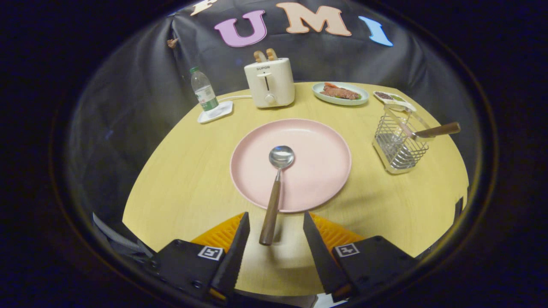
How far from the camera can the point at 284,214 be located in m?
0.193

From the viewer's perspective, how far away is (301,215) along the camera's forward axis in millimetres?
187

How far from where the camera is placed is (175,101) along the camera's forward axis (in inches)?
25.75

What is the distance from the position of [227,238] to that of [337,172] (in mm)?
195

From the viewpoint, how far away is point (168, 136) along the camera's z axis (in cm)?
45.1

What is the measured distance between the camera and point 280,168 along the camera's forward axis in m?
0.239

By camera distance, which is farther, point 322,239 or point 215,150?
point 215,150

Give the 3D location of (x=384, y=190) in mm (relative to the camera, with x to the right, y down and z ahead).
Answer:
(181, 60, 181)

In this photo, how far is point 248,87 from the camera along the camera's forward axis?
2.286 feet

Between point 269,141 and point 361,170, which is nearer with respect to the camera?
point 361,170

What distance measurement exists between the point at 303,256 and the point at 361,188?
0.495 feet

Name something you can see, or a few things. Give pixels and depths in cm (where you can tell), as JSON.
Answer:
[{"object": "plate", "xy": [317, 171], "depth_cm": 23.1}, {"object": "small tray", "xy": [394, 99]}, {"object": "table", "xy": [180, 184], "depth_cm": 26.5}, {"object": "white square coaster", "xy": [215, 111], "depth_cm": 45.2}, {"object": "cream toaster", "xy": [269, 82], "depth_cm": 33.2}, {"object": "wire holder", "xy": [399, 145]}]

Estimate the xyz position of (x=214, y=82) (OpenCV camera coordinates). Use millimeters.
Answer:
(-385, -540, 665)

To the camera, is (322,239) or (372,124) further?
(372,124)

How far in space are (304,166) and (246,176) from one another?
104mm

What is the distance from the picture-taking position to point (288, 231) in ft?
0.568

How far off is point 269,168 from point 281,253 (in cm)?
16.7

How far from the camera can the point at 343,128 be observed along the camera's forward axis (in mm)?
303
